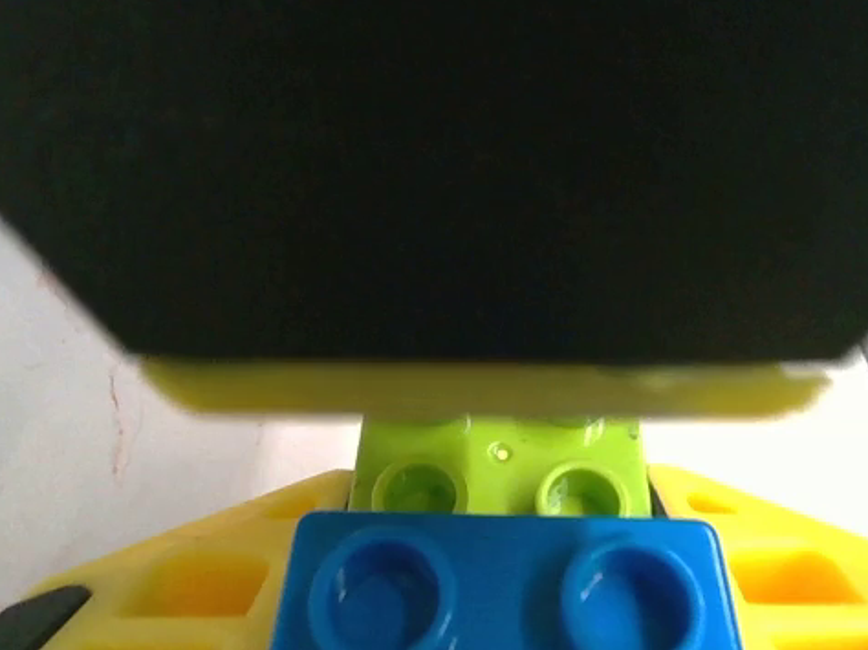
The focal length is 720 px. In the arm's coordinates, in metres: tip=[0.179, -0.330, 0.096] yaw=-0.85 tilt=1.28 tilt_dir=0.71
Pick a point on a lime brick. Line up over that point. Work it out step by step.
Lime brick: pixel (499, 467)
Spot straight below the gripper: (501, 510)
Offset right in the picture ≈ -0.001 m
Offset up in the picture ≈ -0.006 m (measured parallel to the ground, though from here the point appears above the landing spot)
Picture right, in the arm's axes = (cos(yaw), sin(yaw)) = (cos(-0.85), sin(-0.85)) = (0.660, -0.751)
Picture up, in the arm's axes = (-sin(yaw), cos(yaw)) = (0.751, 0.660)
Move = offset right · picture right + offset up · picture up = -0.001 · (0.660, -0.751) + (-0.006) · (0.751, 0.660) = (-0.005, -0.003) m
Goal = tip + move = (0.179, -0.330) + (-0.005, -0.003) = (0.174, -0.333) m
Length of the move = √((-0.005)² + (-0.003)²) = 0.006 m
Lined up before the move (within 0.02 m)? 0.006 < 0.02, so yes
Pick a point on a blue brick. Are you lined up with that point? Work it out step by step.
Blue brick: pixel (508, 603)
Spot straight below the gripper: (501, 510)
Offset right in the picture ≈ -0.001 m
Offset up in the picture ≈ -0.025 m
Picture right, in the arm's axes = (cos(yaw), sin(yaw)) = (cos(-0.85), sin(-0.85)) = (0.660, -0.751)
Picture up, in the arm's axes = (-sin(yaw), cos(yaw)) = (0.751, 0.660)
Move = offset right · picture right + offset up · picture up = -0.001 · (0.660, -0.751) + (-0.025) · (0.751, 0.660) = (-0.019, -0.016) m
Goal = tip + move = (0.179, -0.330) + (-0.019, -0.016) = (0.160, -0.346) m
Length of the move = √((-0.019)² + (-0.016)²) = 0.025 m
Lined up (within 0.02 m)? 0.025 ≥ 0.02, so no
